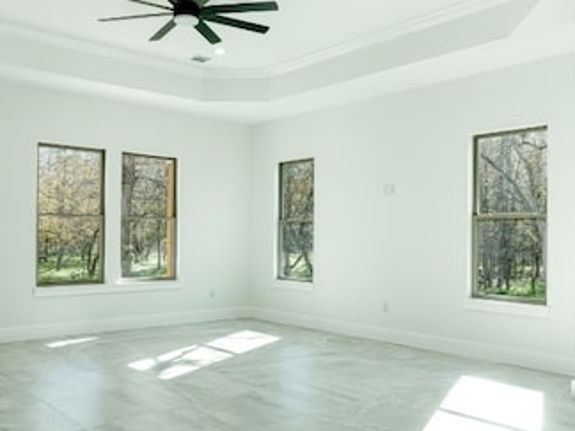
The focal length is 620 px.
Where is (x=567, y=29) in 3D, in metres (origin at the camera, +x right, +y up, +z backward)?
(2.23, 1.49, -4.88)

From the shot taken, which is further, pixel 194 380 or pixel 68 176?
pixel 68 176

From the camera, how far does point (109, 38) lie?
6.37m

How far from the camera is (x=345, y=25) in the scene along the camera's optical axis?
5.93 metres

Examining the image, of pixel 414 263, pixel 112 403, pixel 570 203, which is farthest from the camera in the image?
pixel 414 263

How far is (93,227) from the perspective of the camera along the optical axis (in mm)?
7697

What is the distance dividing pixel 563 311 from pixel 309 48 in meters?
3.66

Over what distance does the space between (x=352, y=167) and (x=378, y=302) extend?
5.44ft

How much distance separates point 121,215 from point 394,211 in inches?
134

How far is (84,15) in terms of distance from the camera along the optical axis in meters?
5.67

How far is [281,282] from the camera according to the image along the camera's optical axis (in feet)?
28.2

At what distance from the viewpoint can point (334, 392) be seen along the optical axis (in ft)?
16.0

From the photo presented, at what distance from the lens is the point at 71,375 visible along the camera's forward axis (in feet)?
17.8

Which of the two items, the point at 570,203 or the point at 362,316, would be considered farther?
the point at 362,316

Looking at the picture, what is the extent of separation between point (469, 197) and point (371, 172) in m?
1.37

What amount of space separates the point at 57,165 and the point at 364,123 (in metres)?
3.70

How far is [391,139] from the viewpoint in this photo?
281 inches

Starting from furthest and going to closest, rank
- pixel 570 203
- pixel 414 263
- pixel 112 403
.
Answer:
pixel 414 263 → pixel 570 203 → pixel 112 403

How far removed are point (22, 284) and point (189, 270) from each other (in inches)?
85.6

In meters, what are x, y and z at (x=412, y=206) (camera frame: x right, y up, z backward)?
(1.39, 0.10, -6.88)

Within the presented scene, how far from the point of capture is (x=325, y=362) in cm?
598

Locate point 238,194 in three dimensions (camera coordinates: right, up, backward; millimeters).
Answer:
(-704, 315, -9032)

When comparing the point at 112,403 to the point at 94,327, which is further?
the point at 94,327
